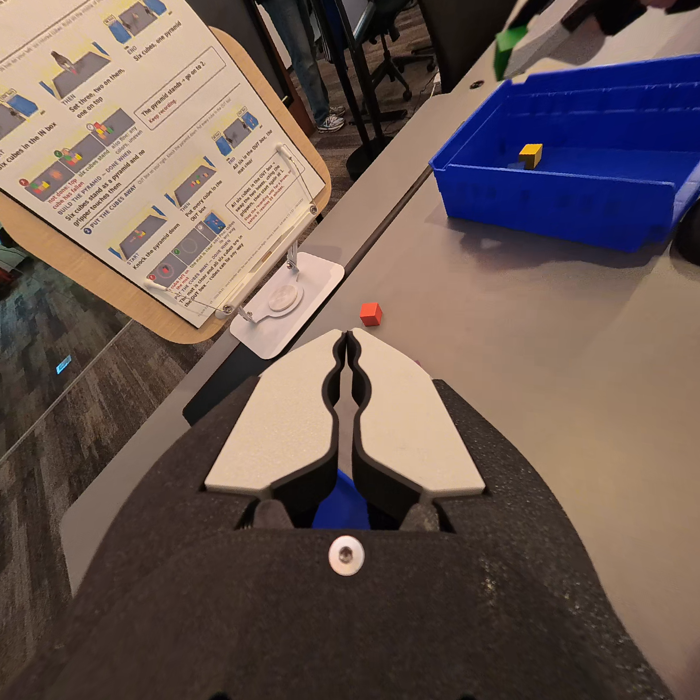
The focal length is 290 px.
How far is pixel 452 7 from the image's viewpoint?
0.916m

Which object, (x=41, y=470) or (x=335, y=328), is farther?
(x=41, y=470)

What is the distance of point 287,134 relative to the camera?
16.06 inches

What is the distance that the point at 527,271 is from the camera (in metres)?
0.402

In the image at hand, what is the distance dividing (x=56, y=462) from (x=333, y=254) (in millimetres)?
2409

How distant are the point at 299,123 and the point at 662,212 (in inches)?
123.83

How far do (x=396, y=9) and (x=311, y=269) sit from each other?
2456 millimetres

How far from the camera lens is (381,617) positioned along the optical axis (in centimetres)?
4.3

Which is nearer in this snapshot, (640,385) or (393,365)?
(393,365)

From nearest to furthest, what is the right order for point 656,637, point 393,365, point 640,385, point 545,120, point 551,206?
point 393,365 → point 656,637 → point 640,385 → point 551,206 → point 545,120

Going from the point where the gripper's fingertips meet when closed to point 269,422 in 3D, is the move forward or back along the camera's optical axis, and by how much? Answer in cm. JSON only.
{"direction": "back", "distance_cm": 6.5}

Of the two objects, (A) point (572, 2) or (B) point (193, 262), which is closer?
(A) point (572, 2)

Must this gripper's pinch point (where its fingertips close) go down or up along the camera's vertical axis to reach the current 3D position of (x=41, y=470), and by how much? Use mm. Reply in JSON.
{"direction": "down", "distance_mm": 787}

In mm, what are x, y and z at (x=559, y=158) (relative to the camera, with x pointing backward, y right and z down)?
(-477, 340, -311)

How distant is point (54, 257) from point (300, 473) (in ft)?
1.316

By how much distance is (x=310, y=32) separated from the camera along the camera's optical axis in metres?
2.207

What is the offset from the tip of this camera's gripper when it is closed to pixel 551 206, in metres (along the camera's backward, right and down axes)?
(-0.225, 0.255, -0.173)

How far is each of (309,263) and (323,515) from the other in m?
0.452

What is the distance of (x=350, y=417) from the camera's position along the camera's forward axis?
398mm

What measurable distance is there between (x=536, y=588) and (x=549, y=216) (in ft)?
1.520

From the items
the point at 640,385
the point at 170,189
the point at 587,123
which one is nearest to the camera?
the point at 640,385

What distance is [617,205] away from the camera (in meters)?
0.320

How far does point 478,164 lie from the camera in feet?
1.673

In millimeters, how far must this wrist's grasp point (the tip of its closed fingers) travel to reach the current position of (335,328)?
345

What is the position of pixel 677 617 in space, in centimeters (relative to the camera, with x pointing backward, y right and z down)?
(-21.5, 24.0, 19.6)

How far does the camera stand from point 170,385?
70.04 inches

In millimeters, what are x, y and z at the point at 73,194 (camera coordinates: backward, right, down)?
(-303, -285, -161)
